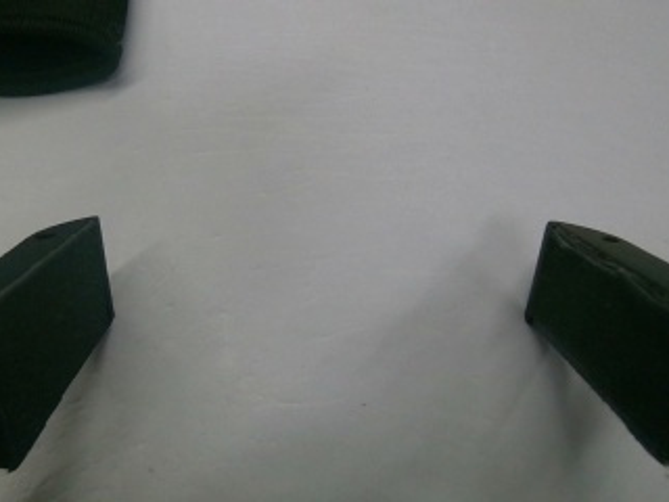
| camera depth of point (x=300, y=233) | 4.2 in |
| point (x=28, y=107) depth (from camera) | 4.4 in |
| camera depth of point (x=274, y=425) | 3.5 in |
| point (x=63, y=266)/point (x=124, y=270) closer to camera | point (x=63, y=266) |
